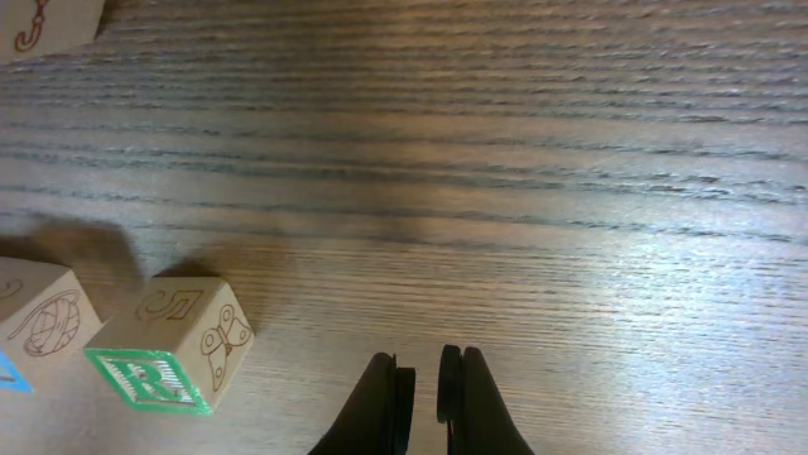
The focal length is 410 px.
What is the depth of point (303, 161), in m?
0.10
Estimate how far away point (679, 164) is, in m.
0.09
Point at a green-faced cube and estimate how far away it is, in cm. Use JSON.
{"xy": [169, 348], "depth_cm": 11.1}
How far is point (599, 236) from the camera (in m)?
0.10
